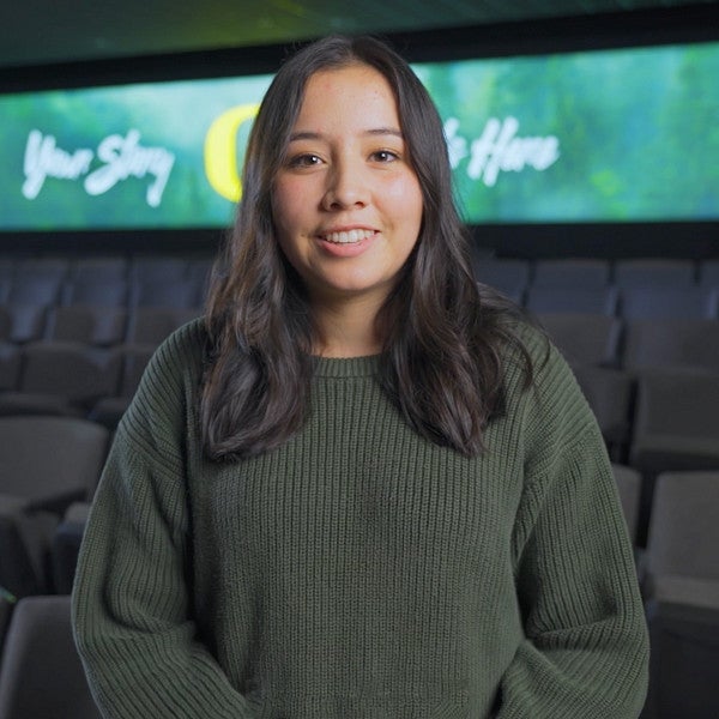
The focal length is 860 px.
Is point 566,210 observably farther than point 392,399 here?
Yes

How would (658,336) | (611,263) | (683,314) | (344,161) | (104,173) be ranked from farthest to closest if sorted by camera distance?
(104,173)
(611,263)
(683,314)
(658,336)
(344,161)

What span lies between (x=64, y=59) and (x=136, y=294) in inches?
97.7

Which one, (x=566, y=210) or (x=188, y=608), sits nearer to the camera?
(x=188, y=608)

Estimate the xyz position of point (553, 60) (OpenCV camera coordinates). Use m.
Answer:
(1.10, -1.70, 4.91)

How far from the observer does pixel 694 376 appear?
1894 mm

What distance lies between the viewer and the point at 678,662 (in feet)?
3.62

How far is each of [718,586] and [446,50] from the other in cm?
458

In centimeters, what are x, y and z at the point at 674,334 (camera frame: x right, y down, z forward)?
(99, -8, 272)

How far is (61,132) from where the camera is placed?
6.15 metres

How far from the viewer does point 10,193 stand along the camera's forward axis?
6.39 m

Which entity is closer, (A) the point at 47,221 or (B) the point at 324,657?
(B) the point at 324,657

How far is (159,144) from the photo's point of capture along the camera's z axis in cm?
589

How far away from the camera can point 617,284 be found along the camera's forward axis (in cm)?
404

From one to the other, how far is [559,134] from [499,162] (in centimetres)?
37

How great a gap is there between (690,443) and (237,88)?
465 centimetres

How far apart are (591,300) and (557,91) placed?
181 centimetres

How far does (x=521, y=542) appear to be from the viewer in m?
0.73

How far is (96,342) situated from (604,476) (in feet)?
10.4

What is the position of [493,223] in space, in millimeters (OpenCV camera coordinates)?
(791, -806, 5121)

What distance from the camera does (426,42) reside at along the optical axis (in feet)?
17.2

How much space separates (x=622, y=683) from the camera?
0.70 m

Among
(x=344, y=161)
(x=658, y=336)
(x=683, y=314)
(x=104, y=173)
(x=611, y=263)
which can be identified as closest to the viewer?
(x=344, y=161)
